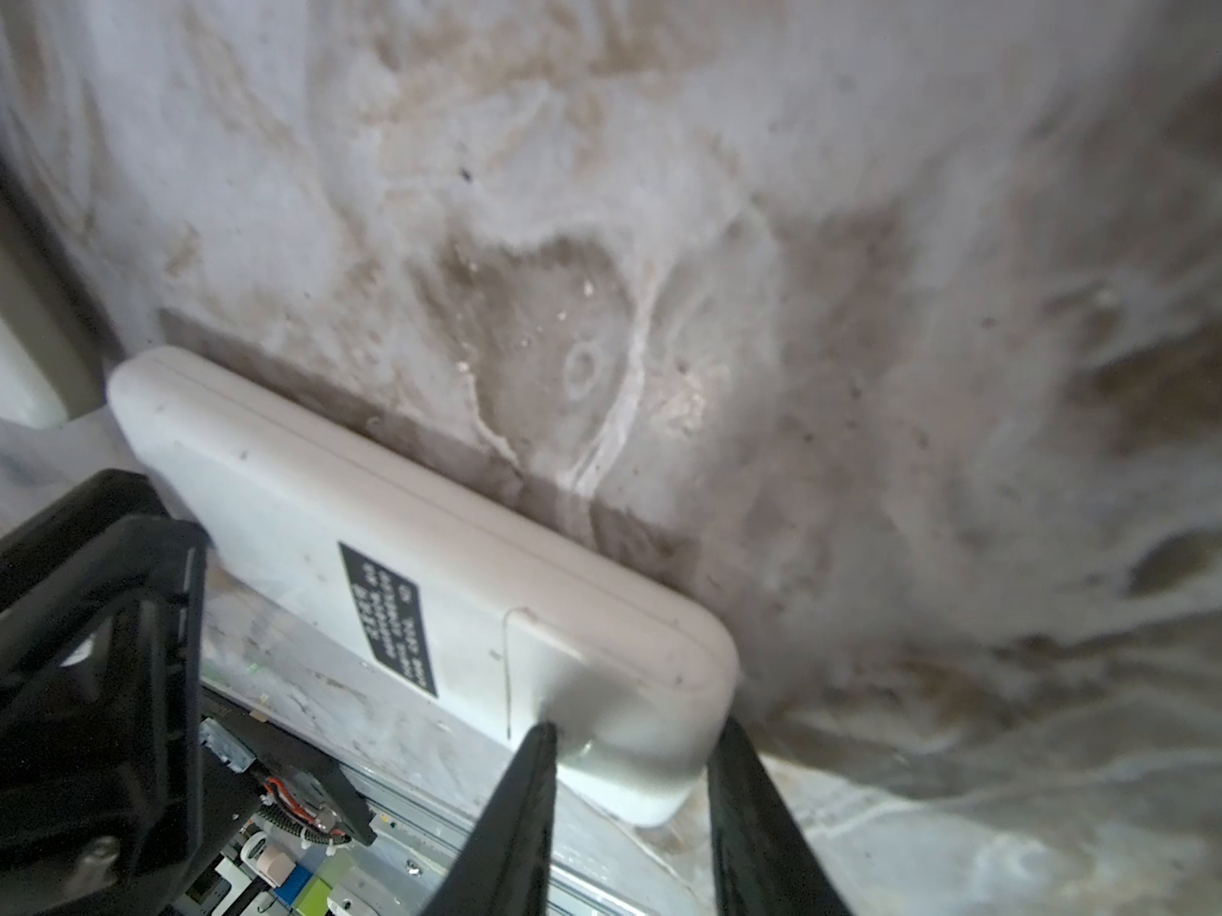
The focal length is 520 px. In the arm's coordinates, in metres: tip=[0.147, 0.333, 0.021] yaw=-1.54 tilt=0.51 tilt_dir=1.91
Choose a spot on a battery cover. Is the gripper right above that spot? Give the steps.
Battery cover: pixel (617, 658)
Spot straight below the gripper: (624, 748)
Offset right in the image ≈ 0.001 m
Offset up in the image ≈ 0.029 m
Image right, in the arm's axes = (cos(yaw), sin(yaw)) = (cos(-1.54), sin(-1.54)) = (0.031, -1.000)
Image up, in the arm's axes = (-sin(yaw), cos(yaw)) = (1.000, 0.031)
Move = offset right * image right + offset up * image up = 0.001 * (0.031, -1.000) + 0.029 * (1.000, 0.031) = (0.029, 0.000) m
New position = tip + move = (0.147, 0.333) + (0.029, 0.000) = (0.176, 0.333) m
Distance to move = sqrt(0.029^2 + 0.000^2) = 0.029 m
Lined up (within 0.02 m)? 0.029 >= 0.02, so no
